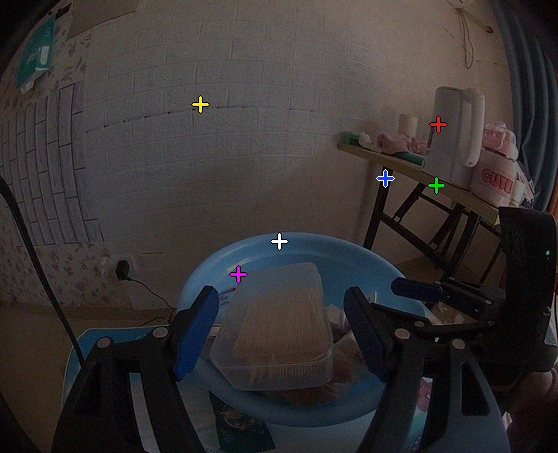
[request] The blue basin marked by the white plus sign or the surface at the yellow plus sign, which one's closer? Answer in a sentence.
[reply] The blue basin marked by the white plus sign is the nearer one.
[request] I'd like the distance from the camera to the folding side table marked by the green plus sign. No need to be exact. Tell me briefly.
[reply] 36cm, roughly.
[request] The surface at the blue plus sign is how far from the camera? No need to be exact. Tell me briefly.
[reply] Roughly 69cm.
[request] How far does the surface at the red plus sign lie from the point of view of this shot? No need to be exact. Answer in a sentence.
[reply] The surface at the red plus sign sits about 32cm away.
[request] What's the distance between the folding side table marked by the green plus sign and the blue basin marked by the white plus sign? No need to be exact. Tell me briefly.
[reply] 36cm
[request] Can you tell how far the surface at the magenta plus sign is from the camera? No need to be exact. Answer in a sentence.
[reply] The surface at the magenta plus sign sits about 27cm away.
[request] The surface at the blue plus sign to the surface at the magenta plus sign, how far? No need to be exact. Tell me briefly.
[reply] Roughly 65cm.
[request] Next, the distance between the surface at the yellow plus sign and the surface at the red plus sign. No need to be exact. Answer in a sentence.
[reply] That's roughly 61cm.
